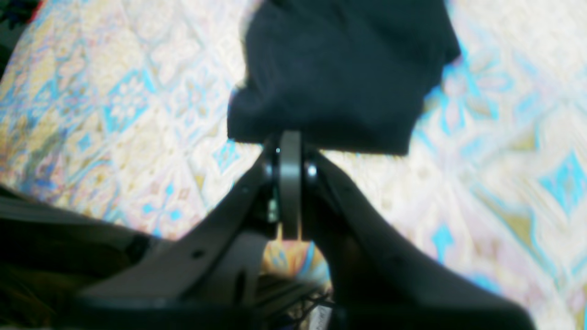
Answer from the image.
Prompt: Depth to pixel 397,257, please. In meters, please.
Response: 0.06 meters

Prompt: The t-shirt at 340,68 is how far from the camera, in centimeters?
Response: 23 centimeters

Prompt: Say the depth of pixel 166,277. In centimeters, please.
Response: 5 centimeters

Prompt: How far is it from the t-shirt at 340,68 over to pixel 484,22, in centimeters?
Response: 12 centimeters

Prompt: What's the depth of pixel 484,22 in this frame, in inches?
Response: 8 inches

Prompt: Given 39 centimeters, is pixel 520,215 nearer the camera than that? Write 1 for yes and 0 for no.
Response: 1

